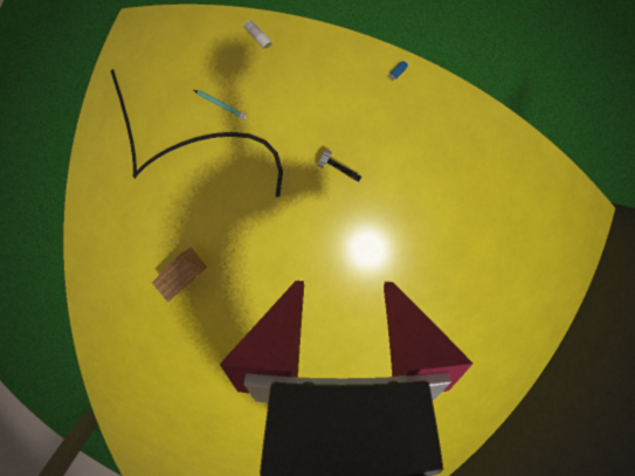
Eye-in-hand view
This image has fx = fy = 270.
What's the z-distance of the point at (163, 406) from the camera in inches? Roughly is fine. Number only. 17
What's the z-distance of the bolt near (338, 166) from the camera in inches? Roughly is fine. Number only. 13
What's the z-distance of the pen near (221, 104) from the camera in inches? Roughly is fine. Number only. 12
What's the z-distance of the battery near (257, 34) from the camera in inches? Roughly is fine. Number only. 11
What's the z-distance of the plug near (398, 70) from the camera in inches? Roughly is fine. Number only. 12
